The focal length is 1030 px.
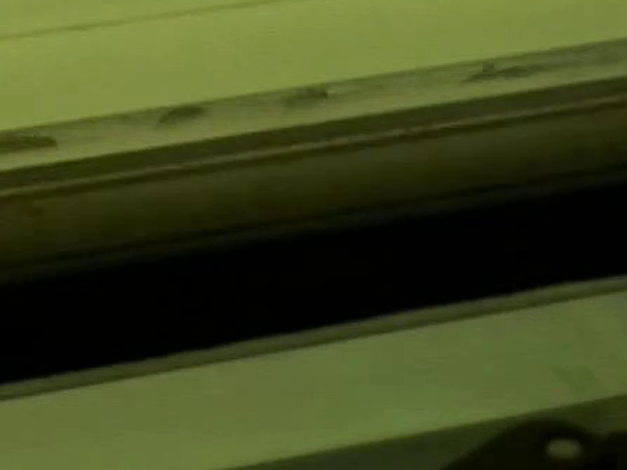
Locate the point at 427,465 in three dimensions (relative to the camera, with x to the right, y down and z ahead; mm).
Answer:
(19, 38, 168)

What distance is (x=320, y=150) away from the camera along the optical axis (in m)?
0.199

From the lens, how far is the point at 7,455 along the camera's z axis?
7.09 inches

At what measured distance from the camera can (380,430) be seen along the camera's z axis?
0.568 feet

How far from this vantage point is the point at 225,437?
176mm

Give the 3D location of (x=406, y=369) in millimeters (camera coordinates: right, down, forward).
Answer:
(16, 23, 174)

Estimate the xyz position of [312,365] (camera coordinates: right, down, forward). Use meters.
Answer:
(0.000, 0.022, 0.176)

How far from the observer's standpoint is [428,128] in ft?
0.645

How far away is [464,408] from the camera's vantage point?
172mm

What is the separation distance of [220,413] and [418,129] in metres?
0.064

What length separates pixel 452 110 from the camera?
0.636ft

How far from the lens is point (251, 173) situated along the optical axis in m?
0.201

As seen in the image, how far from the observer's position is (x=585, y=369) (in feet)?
0.557
